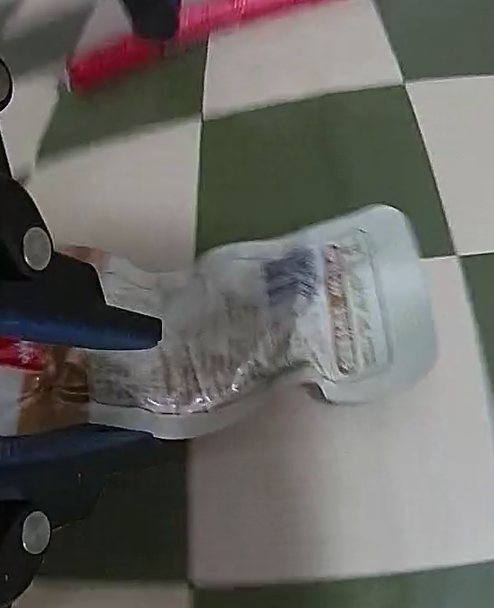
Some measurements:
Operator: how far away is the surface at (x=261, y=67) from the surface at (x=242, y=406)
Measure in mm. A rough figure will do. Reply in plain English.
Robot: Measured point to point, the surface at (x=242, y=406) and the surface at (x=261, y=67) are 150 mm apart.
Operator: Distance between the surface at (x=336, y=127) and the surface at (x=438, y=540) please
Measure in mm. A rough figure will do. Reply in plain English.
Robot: The surface at (x=438, y=540) lies at a distance from the surface at (x=336, y=127) of about 138 mm.
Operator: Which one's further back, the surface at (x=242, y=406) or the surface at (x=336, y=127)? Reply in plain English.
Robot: Ranking the surface at (x=242, y=406) and the surface at (x=336, y=127) by depth, the farther comes out as the surface at (x=336, y=127).
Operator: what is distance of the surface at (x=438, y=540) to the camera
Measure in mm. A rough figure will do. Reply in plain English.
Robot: The camera is separated from the surface at (x=438, y=540) by 112 mm.
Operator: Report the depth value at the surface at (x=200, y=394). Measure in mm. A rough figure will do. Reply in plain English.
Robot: Seen from the camera, the surface at (x=200, y=394) lies at a depth of 133 mm.
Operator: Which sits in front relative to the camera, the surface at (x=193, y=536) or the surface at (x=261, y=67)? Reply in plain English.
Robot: Of the surface at (x=261, y=67) and the surface at (x=193, y=536), the one nearer the lens is the surface at (x=193, y=536).
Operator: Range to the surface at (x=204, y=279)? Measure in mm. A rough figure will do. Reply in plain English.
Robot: The camera is separated from the surface at (x=204, y=279) by 148 mm.
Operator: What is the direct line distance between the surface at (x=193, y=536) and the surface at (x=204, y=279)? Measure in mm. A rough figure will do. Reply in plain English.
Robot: A straight line from the surface at (x=193, y=536) to the surface at (x=204, y=279) would be 67 mm long.
